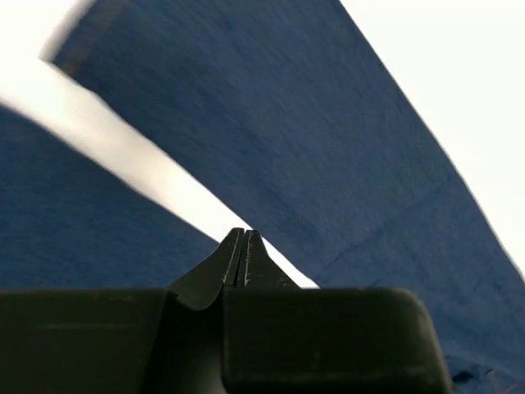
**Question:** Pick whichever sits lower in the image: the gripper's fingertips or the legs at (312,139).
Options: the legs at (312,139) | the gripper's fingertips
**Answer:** the gripper's fingertips

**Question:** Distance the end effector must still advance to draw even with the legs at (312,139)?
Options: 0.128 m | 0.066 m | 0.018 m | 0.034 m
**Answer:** 0.128 m

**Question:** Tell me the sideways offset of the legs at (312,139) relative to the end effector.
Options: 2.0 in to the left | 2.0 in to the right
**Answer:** 2.0 in to the right

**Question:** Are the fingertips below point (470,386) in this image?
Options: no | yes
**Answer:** no

